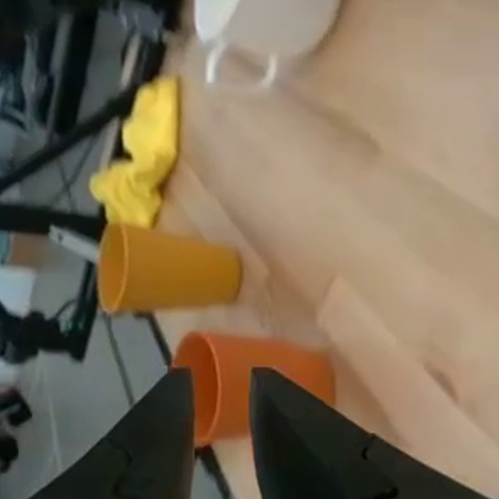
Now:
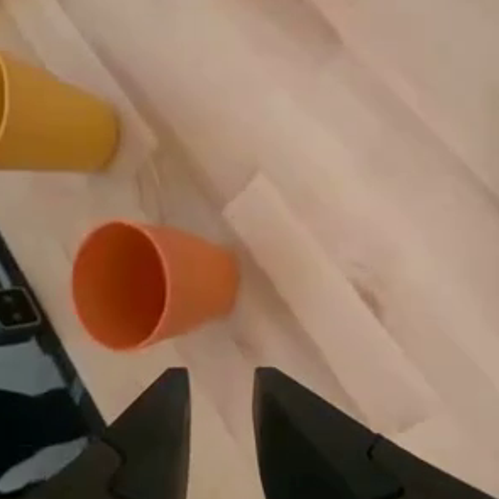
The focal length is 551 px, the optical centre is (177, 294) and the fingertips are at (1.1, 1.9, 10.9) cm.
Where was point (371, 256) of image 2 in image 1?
[437, 335]
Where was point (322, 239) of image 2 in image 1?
[393, 326]
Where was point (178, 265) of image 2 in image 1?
[238, 360]
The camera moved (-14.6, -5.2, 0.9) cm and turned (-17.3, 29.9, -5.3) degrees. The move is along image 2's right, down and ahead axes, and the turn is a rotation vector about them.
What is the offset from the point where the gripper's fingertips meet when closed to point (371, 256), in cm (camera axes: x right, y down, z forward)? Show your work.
Same point in image 1: (437, 335)
Lens distortion: small
Corrected for the turn = (437, 335) rotated by (17.3, -29.9, 5.3) degrees = (136, 176)
Parallax in x = 136 - 371 = -235 px
Pixels from centre = 136 - 177 = -41 px
Depth = (focal length * move right - pixels from centre * move ahead) / parallax = (551 * (-14.6) - (-41) * 0.9) / (-235) = (-8044.6 - (-36.9)) / (-235) = -8007.7 / (-235) = 34.1 cm
Right of the camera = (x - centre x) * depth / focal length = (371 - 177) * 34.1 / 551 = 12.0 cm
Down from the camera = (y - centre y) * depth / focal length = (256 - 294) * 34.1 / 551 = -2.4 cm
Offset = (right, down, depth) - fingertips = (12.0, -2.4, 34.1) - (1.1, 1.9, 10.9) = (10.9, -4.3, 23.2) cm
Is that point where the fingertips would close? no
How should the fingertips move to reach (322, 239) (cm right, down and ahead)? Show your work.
Same point in image 1: (393, 326)
Lens distortion: small
Corrected for the turn = (393, 326) rotated by (17.3, -29.9, 5.3) degrees = (99, 162)
Parallax in x = 99 - 322 = -223 px
Pixels from centre = 99 - 177 = -78 px
Depth = (focal length * move right - pixels from centre * move ahead) / parallax = (551 * (-14.6) - (-78) * 0.9) / (-223) = (-8044.6 - (-70.2)) / (-223) = -7974.4 / (-223) = 35.8 cm
Right of the camera = (x - centre x) * depth / focal length = (322 - 177) * 35.8 / 551 = 9.4 cm
Down from the camera = (y - centre y) * depth / focal length = (239 - 294) * 35.8 / 551 = -3.6 cm
Offset = (right, down, depth) - fingertips = (9.4, -3.6, 35.8) - (1.1, 1.9, 10.9) = (8.3, -5.5, 24.9) cm
Is that point where the fingertips would close? no
